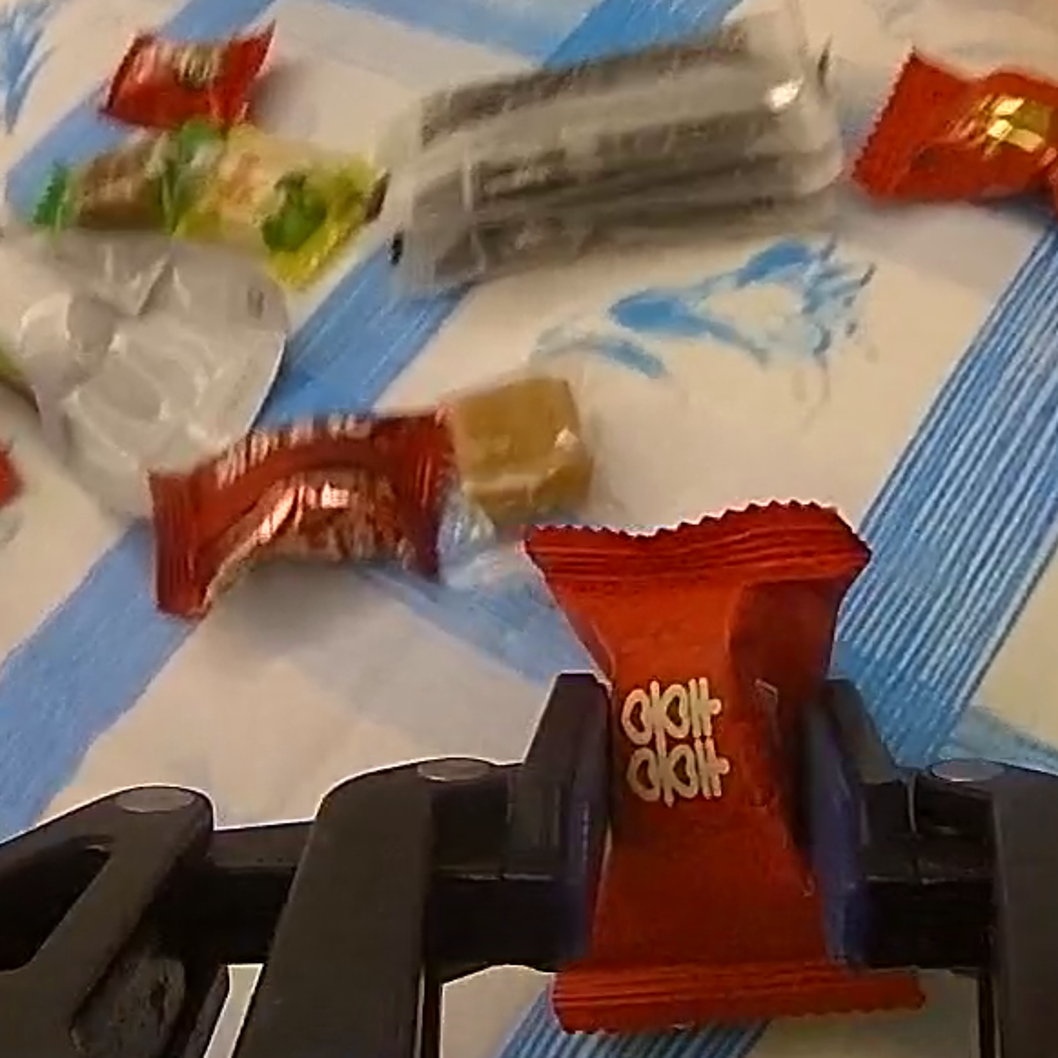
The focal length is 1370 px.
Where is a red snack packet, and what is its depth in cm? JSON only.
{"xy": [701, 625], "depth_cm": 13.8}
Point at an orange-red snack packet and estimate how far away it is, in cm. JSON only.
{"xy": [1004, 132], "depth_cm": 22.7}
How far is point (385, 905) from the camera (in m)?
0.076
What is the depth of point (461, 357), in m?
0.243
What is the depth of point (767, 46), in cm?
25.0
